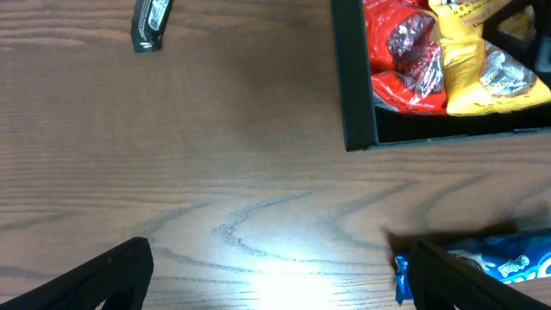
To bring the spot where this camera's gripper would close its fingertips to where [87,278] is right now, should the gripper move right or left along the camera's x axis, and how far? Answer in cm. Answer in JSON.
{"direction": "left", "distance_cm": 4.5}

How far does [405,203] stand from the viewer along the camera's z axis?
0.299 metres

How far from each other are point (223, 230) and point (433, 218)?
0.225 metres

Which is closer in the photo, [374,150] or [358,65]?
[358,65]

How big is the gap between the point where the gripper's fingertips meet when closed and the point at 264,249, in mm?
211

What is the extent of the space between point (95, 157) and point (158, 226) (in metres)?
0.099

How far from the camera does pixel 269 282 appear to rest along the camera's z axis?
0.294 m

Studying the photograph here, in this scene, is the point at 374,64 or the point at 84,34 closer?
the point at 374,64

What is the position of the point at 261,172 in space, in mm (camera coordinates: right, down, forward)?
(-17, 18, 297)

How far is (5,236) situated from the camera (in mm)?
290

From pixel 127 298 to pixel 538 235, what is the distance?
359 mm

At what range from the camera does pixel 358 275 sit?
29.6cm

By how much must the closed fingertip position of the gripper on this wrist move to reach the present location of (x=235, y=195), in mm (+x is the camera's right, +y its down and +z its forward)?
(-44, 8, 201)

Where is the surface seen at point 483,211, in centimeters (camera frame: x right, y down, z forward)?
(22.3, 6.0, 30.0)

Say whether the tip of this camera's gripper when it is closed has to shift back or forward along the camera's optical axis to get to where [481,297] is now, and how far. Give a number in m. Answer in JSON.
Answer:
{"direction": "back", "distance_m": 0.035}

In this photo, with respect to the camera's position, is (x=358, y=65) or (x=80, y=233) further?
(x=80, y=233)

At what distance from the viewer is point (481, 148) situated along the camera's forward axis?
302 millimetres

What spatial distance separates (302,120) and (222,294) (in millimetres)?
202

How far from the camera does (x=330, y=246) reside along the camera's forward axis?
0.972 ft

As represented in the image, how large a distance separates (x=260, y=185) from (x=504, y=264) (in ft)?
0.791

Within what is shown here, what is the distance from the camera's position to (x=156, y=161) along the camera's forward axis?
29.6cm

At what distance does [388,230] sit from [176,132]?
250 millimetres

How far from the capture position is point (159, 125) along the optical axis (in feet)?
0.975

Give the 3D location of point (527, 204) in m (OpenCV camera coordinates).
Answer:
(0.272, 0.053, 0.301)

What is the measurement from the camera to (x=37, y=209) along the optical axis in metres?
0.292
